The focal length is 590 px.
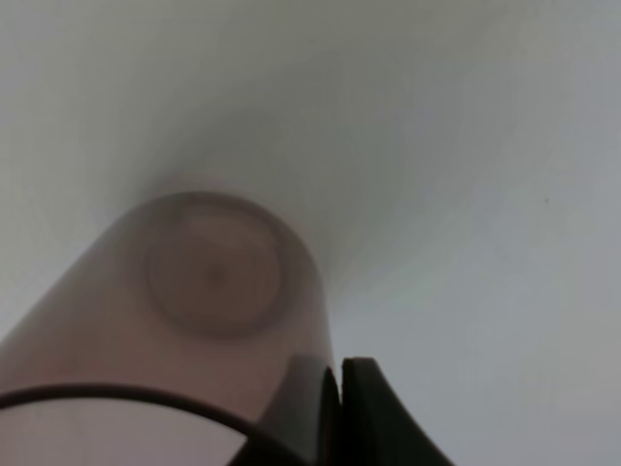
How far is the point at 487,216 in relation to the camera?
0.184 m

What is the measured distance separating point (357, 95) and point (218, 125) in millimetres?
43

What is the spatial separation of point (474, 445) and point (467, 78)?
134mm

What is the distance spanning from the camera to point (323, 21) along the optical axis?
16.5cm

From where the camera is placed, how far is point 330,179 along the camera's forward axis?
0.183 metres

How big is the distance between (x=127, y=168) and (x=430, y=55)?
0.322 feet

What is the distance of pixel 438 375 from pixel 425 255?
0.047 m

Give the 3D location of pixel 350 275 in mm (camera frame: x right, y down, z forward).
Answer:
(14, 15, 196)

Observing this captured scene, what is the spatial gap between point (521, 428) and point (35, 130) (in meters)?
0.194

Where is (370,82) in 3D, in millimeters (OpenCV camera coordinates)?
(18, -43, 170)

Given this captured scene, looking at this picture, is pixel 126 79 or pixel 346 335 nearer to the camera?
pixel 126 79

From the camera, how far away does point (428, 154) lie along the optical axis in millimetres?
178

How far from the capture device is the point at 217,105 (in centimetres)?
17.7

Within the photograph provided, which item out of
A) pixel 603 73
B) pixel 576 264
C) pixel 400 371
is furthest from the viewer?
pixel 400 371

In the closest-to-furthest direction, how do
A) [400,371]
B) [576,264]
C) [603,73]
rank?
[603,73] < [576,264] < [400,371]

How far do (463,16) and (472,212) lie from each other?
57 millimetres

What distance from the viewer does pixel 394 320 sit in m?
0.202

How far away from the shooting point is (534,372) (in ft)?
0.674

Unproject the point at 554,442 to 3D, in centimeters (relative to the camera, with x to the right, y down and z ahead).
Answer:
(8.9, 7.7, 21.6)

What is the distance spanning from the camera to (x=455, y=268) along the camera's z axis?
192mm

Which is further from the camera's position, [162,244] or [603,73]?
[162,244]

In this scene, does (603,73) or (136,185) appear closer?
(603,73)

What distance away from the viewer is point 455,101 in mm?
171
